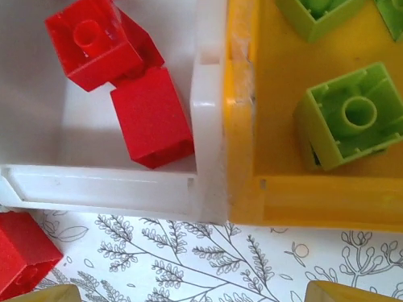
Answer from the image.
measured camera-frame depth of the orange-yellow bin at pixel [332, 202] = 12.3 centimetres.
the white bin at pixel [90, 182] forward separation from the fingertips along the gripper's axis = 6.1 centimetres.
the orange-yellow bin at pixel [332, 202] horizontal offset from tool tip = Right 5.5 centimetres.
